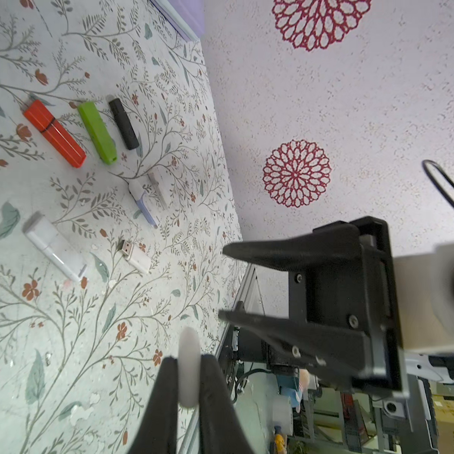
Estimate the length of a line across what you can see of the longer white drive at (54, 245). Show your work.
Physical span ≈ 5.6 cm
Opposite edges: (29, 219), (83, 276)
Apparent span = √((83 - 29)² + (276 - 219)²) = 79 px
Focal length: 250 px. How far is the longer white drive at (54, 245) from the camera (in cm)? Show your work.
Distance from the camera = focal length · physical span / apparent span = 250 · 5.6 / 79 = 17.7 cm
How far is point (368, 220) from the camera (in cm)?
16.7
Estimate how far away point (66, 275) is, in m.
0.197
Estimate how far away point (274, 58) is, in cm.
63.7
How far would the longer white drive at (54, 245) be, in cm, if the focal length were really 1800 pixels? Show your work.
Distance from the camera = focal length · physical span / apparent span = 1800 · 5.6 / 79 = 127.6 cm
